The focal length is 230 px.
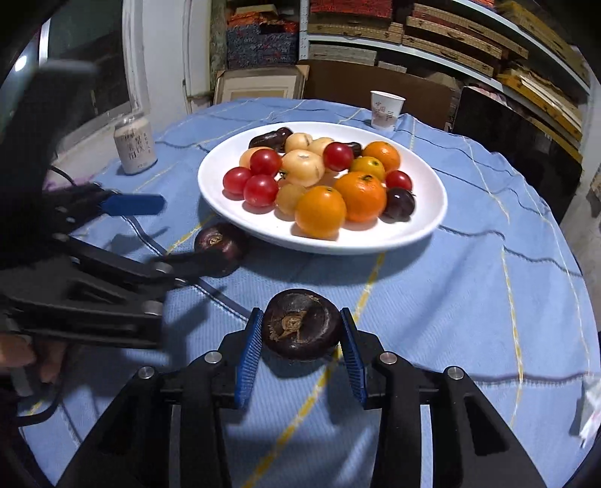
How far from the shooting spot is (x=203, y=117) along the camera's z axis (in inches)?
17.52

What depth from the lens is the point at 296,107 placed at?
51.1 cm

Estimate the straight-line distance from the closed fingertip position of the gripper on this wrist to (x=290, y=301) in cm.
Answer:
2.0

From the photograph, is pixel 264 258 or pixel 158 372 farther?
pixel 264 258

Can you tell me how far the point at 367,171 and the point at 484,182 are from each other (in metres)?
0.302

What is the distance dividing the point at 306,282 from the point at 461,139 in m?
0.623

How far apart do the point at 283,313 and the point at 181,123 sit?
52.6 cm

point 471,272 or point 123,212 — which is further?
point 471,272

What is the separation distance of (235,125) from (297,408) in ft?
1.569

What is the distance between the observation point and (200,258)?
0.390 ft

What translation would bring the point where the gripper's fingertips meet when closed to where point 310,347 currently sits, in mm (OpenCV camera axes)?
(3, 5, -29)

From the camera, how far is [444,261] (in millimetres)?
180

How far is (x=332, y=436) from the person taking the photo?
0.095m

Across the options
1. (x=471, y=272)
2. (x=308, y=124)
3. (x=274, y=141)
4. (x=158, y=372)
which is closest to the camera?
(x=158, y=372)

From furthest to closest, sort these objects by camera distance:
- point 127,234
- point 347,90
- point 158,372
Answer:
point 347,90
point 127,234
point 158,372

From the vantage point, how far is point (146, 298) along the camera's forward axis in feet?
0.249

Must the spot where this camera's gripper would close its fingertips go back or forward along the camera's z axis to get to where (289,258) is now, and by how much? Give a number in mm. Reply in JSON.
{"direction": "forward", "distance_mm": 51}

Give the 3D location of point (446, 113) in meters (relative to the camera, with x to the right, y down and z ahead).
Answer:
(0.784, -0.775, 0.895)

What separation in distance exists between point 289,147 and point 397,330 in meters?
0.229

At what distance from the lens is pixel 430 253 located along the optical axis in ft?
0.618

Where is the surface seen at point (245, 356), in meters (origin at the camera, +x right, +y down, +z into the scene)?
(-0.021, 0.037, 0.079)

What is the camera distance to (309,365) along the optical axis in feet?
0.412

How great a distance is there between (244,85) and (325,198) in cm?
150.3

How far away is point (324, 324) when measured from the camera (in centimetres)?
10.5

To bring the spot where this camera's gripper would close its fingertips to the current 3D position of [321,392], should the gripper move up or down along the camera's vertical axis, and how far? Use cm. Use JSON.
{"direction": "down", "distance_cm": 4.0}

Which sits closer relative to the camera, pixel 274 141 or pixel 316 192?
pixel 316 192

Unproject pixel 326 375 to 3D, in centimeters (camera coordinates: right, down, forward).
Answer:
(1.4, 6.9, 12.1)
